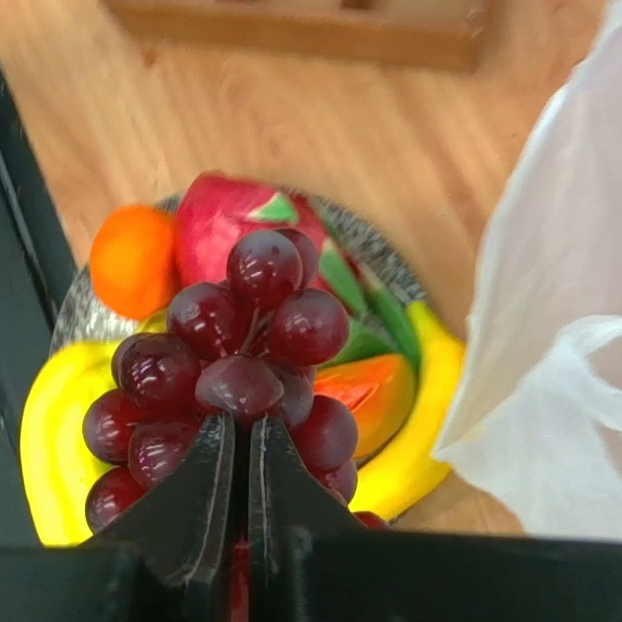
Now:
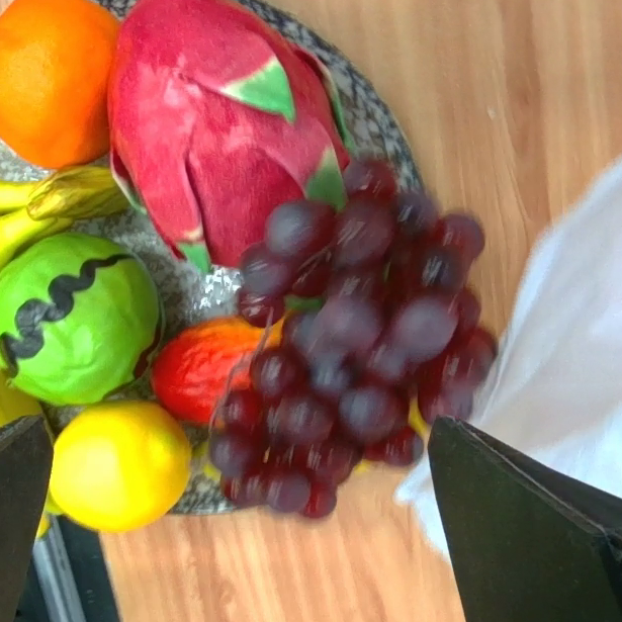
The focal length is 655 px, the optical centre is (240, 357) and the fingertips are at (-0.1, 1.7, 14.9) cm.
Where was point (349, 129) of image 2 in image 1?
[344, 244]
